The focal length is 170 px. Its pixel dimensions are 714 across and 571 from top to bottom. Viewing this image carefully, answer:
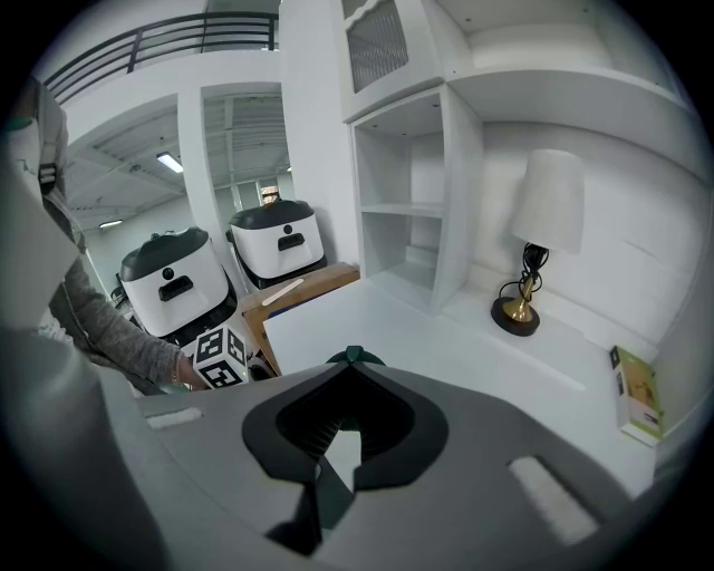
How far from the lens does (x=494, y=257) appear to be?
16.71 inches

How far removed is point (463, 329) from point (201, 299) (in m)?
1.040

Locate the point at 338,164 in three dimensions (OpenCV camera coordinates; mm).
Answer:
(-92, -649, 823)

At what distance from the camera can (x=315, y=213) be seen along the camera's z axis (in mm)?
1270

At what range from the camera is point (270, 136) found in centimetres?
268.6

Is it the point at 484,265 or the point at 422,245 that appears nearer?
the point at 484,265

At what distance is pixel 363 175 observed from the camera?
1.440 ft

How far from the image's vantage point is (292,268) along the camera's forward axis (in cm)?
98.0

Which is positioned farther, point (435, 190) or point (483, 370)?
point (435, 190)

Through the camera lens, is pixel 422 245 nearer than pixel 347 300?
No

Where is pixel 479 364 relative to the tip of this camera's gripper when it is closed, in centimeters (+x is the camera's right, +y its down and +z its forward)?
(25.3, 11.2, 16.4)

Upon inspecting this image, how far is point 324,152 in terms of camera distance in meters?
0.879

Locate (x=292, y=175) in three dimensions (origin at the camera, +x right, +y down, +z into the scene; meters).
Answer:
(-0.595, -1.012, 1.403)

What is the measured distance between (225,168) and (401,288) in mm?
5348

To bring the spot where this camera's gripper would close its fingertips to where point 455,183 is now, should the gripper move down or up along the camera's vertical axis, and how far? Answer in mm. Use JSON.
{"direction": "up", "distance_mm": 238}

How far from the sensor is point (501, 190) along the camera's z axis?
13.43 inches

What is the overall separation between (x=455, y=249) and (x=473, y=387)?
28.7 cm

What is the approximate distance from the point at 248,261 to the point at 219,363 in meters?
0.860

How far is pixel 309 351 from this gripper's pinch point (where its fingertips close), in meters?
0.276

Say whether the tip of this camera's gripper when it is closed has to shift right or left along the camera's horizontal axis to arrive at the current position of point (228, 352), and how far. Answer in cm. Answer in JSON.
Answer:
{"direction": "left", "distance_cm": 17.4}

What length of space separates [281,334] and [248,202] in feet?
19.554

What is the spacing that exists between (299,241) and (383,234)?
23.46 inches

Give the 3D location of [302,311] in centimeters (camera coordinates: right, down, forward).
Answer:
(-15.2, 8.8, 47.5)

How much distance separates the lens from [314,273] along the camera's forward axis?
89.4 cm

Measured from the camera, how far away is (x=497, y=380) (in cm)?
23.1

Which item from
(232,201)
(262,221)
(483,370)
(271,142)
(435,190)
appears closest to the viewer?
(483,370)

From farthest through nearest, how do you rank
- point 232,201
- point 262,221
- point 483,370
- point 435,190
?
1. point 232,201
2. point 262,221
3. point 435,190
4. point 483,370
